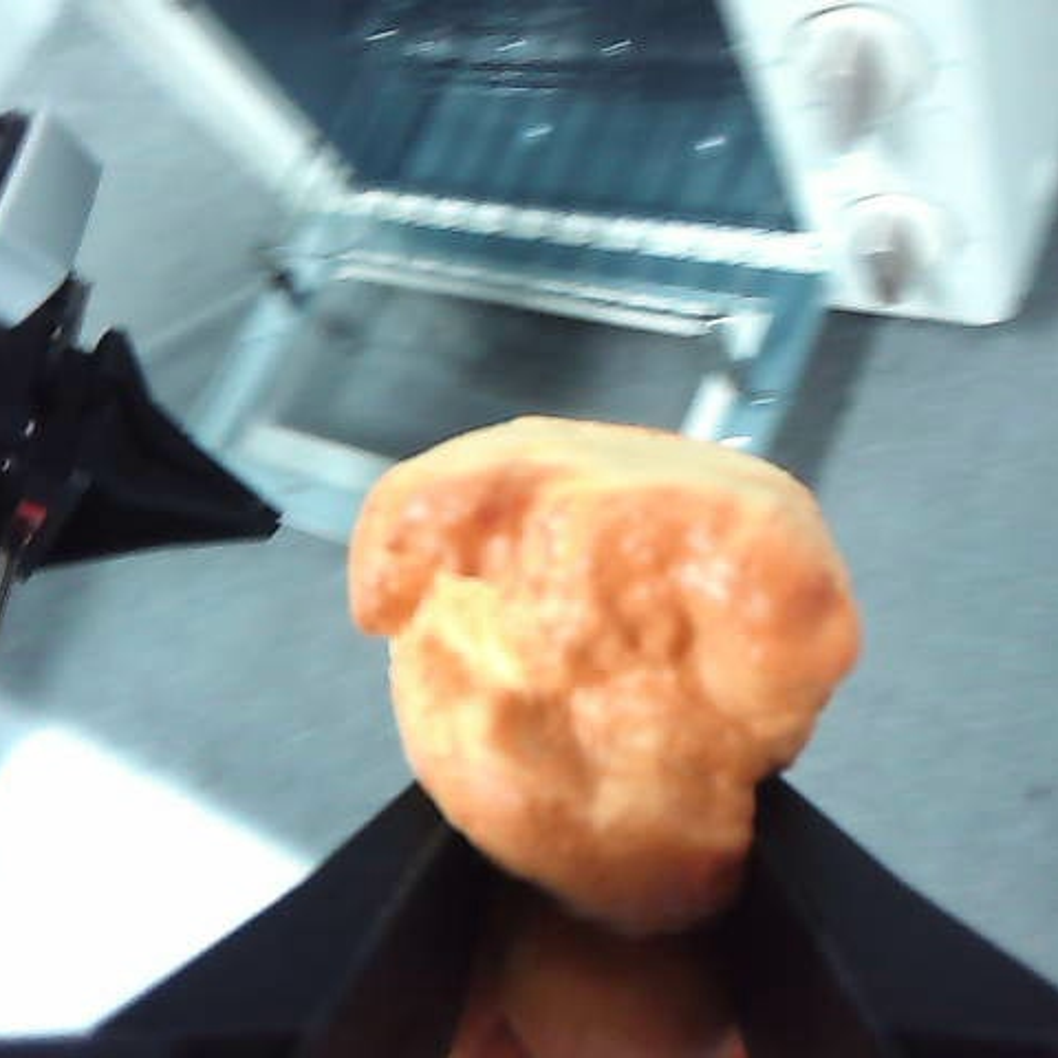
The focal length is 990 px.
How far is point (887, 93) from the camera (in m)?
0.276
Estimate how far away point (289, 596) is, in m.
0.490
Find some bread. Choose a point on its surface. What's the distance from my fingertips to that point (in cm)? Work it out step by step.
Where the fingertips would meet: pixel (600, 764), depth: about 12.3 cm
Bread: pixel (602, 662), depth: about 8.5 cm
Ahead = object depth - fingertip depth = 8.5 - 12.3 = -3.8 cm
Right of the fingertips: about 0.0 cm
Down from the fingertips: about -1.8 cm
Total distance = sqrt(ahead^2 + right^2 + down^2) = sqrt((-3.8)^2 + 0.0^2 + (-1.8)^2) = 4.2 cm
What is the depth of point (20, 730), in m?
0.526
